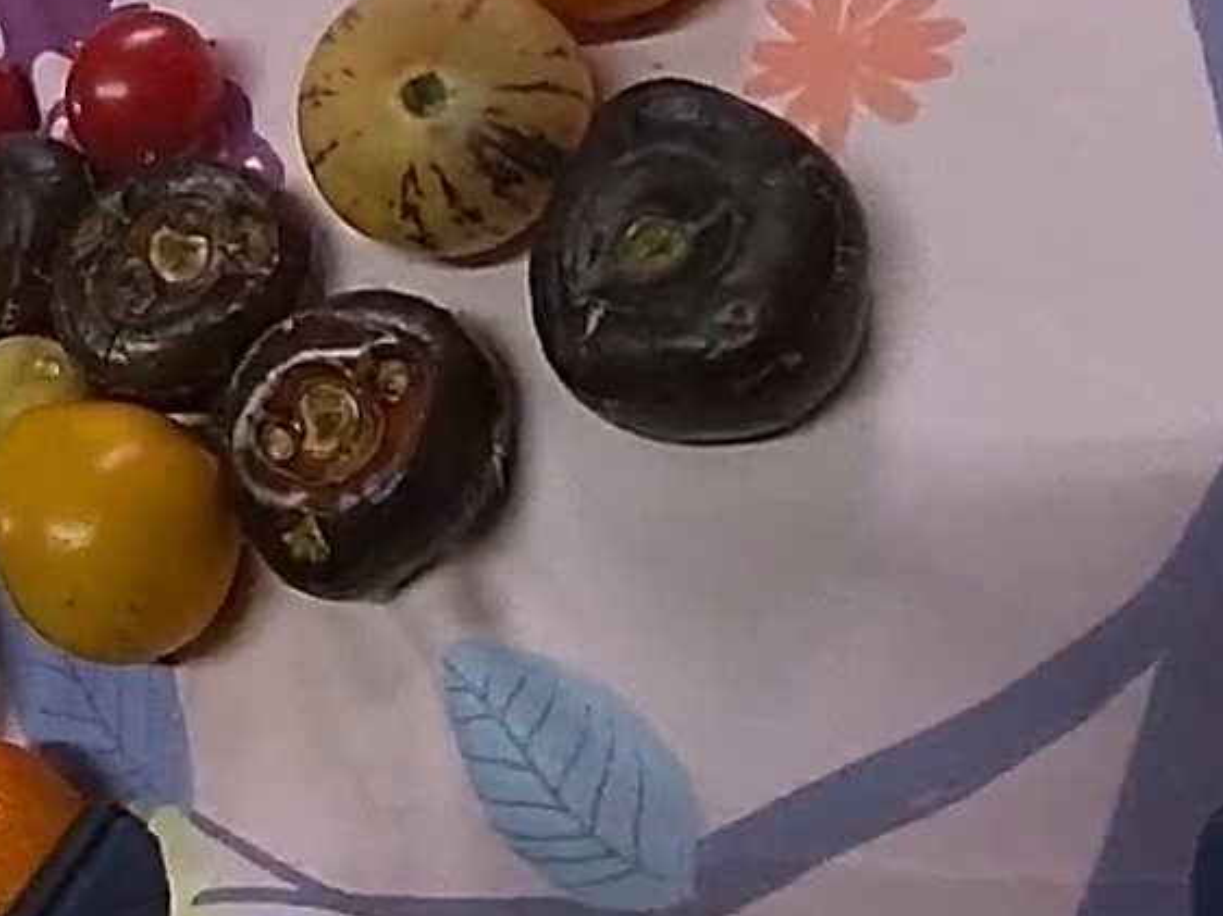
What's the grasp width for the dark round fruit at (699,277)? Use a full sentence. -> From the image, the width of the dark round fruit at (699,277) is estimated at 4.5 centimeters.
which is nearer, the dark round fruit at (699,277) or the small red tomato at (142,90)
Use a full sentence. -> Of the dark round fruit at (699,277) and the small red tomato at (142,90), nearest the camera position is the dark round fruit.
